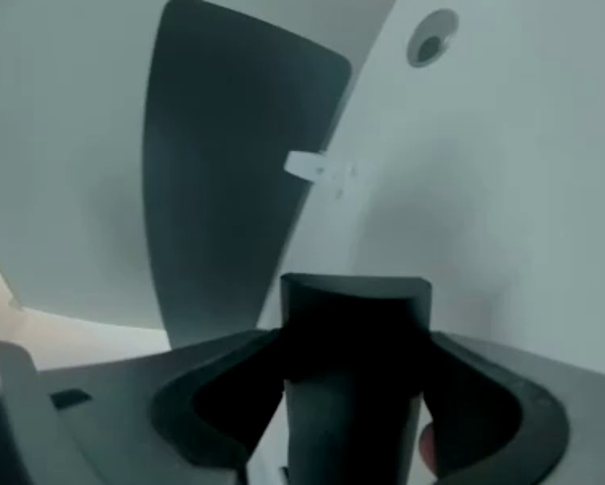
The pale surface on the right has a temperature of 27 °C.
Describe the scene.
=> A close, tilted view shows smooth pale grey surfaces with a large dark grey panel or opening on the left. A small white tab sticks out over its edge, and a round grey feature is at the upper right. Dark gripper parts fill the bottom of the view.
What's the camera's distance to the point at (352, 411), in cm?
=> 9.2 cm
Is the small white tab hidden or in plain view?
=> The small white tab is in plain view.
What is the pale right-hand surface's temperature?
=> The pale surface on the right is at 27 °C.
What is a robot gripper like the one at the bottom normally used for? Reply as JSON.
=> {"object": "gripper", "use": "grasping and holding objects"}
Can you see whether the surface at (247, 230) or the surface at (419, 7) is farther from the camera?
=> the surface at (247, 230)
